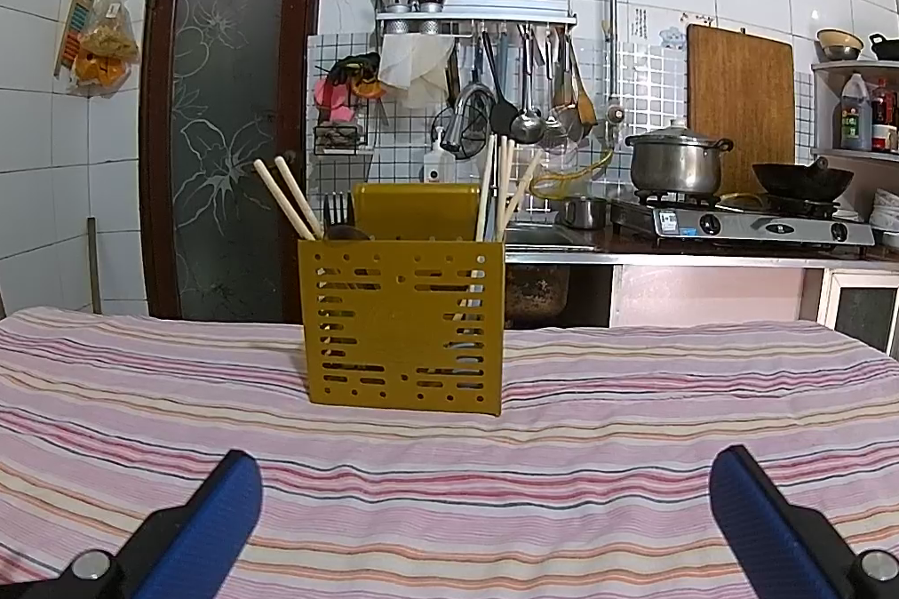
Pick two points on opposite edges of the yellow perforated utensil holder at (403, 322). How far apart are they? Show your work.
True span ~ 15.1 cm
Opposite edges: (304, 326), (503, 328)
Span in pixels = sqrt((503 - 304)**2 + (328 - 326)**2) = 199 px
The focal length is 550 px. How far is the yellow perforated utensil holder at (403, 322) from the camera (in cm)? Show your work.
Depth = focal length * true span / span in pixels = 550 * 15.1 / 199 = 41.7 cm
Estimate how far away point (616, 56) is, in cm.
159.1
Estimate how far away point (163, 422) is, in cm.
34.8
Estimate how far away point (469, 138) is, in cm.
154.5
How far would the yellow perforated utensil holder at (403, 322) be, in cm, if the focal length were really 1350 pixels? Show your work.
Depth = focal length * true span / span in pixels = 1350 * 15.1 / 199 = 102.4 cm
